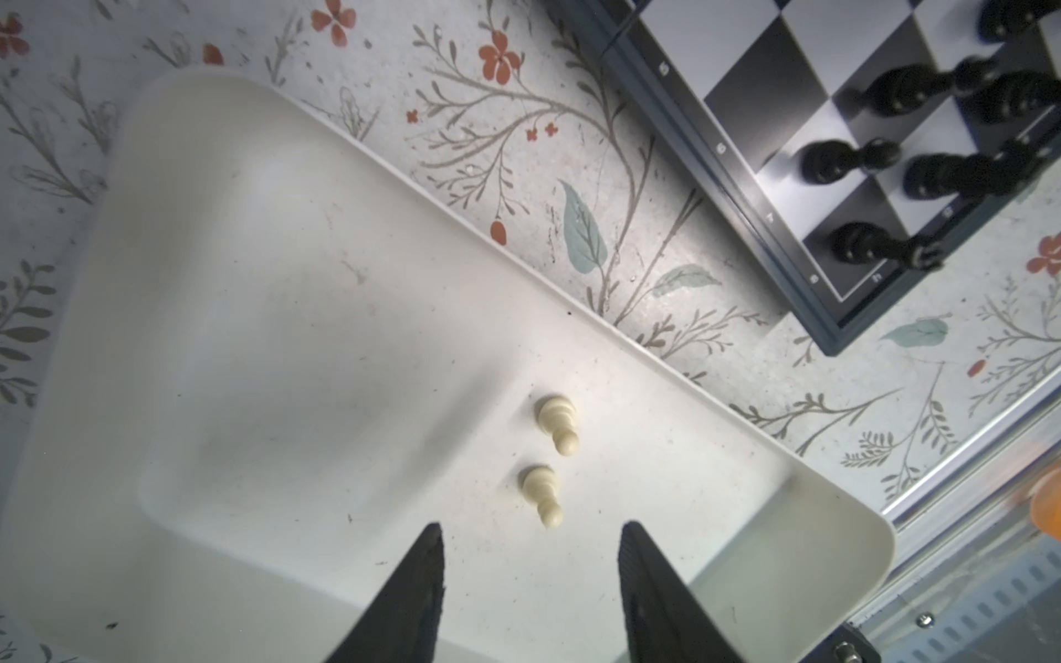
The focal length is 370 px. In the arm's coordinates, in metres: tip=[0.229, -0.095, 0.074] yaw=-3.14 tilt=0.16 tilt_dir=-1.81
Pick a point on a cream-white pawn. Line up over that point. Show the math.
Cream-white pawn: at (539, 487)
Spot straight below the gripper: (520, 416)
Gap right in the image ≈ 0.007 m
Gap up in the image ≈ -0.025 m
Image right, in the arm's axes = (cos(yaw), sin(yaw)) = (cos(-3.14), sin(-3.14)) = (-1.000, -0.002)
Image up, in the arm's axes = (-sin(yaw), cos(yaw)) = (0.002, -1.000)
Move = gap right × image right + gap up × image up = 0.007 × (-1.000, -0.002) + (-0.025) × (0.002, -1.000) = (-0.007, 0.025) m
Target = tip + move = (0.229, -0.095) + (-0.007, 0.025) = (0.222, -0.070) m
Distance to move = √((-0.007)² + 0.025²) = 0.026 m
Lined up already (within 0.02 m)? 0.026 ≥ 0.02, so no
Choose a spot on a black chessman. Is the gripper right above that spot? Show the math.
Black chessman: at (830, 159)
Spot straight below the gripper: (520, 416)
Gap right in the image ≈ 0.089 m
Gap up in the image ≈ 0.089 m
Image right, in the arm's axes = (cos(yaw), sin(yaw)) = (cos(-3.14), sin(-3.14)) = (-1.000, -0.002)
Image up, in the arm's axes = (-sin(yaw), cos(yaw)) = (0.002, -1.000)
Move = gap right × image right + gap up × image up = 0.089 × (-1.000, -0.002) + 0.089 × (0.002, -1.000) = (-0.089, -0.089) m
Target = tip + move = (0.229, -0.095) + (-0.089, -0.089) = (0.140, -0.184) m
Distance to move = √((-0.089)² + (-0.089)²) = 0.126 m
Lined up (within 0.02 m)? 0.126 ≥ 0.02, so no
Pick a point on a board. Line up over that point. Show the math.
Board: at (746, 79)
Spot straight below the gripper: (520, 416)
Gap right in the image ≈ 0.064 m
Gap up in the image ≈ 0.109 m
Image right, in the arm's axes = (cos(yaw), sin(yaw)) = (cos(-3.14), sin(-3.14)) = (-1.000, -0.002)
Image up, in the arm's axes = (-sin(yaw), cos(yaw)) = (0.002, -1.000)
Move = gap right × image right + gap up × image up = 0.064 × (-1.000, -0.002) + 0.109 × (0.002, -1.000) = (-0.064, -0.109) m
Target = tip + move = (0.229, -0.095) + (-0.064, -0.109) = (0.165, -0.204) m
Distance to move = √((-0.064)² + (-0.109)²) = 0.126 m
Lined up already (within 0.02 m)? 0.126 ≥ 0.02, so no
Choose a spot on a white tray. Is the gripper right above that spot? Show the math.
White tray: at (311, 353)
Spot straight below the gripper: (520, 416)
Gap right in the image ≈ -0.078 m
Gap up in the image ≈ 0.028 m
Image right, in the arm's axes = (cos(yaw), sin(yaw)) = (cos(-3.14), sin(-3.14)) = (-1.000, -0.002)
Image up, in the arm's axes = (-sin(yaw), cos(yaw)) = (0.002, -1.000)
Move = gap right × image right + gap up × image up = -0.078 × (-1.000, -0.002) + 0.028 × (0.002, -1.000) = (0.078, -0.028) m
Target = tip + move = (0.229, -0.095) + (0.078, -0.028) = (0.307, -0.123) m
Distance to move = √(0.078² + (-0.028)²) = 0.083 m
Lined up (within 0.02 m)? 0.083 ≥ 0.02, so no
